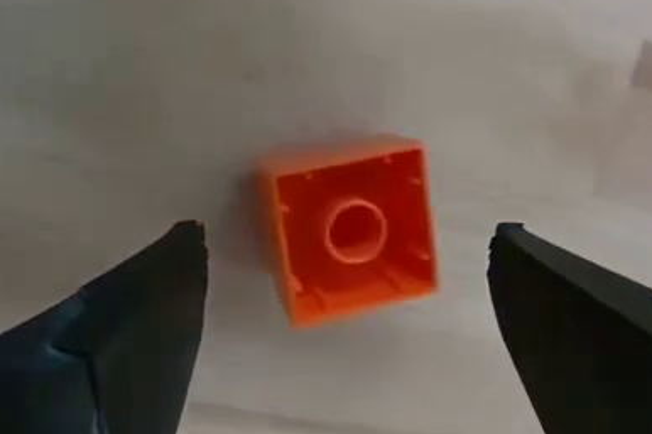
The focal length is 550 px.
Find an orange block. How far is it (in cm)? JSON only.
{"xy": [350, 222], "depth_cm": 11.3}
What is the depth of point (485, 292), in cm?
14.6
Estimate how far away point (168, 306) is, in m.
0.08
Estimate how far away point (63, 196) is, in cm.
11.6
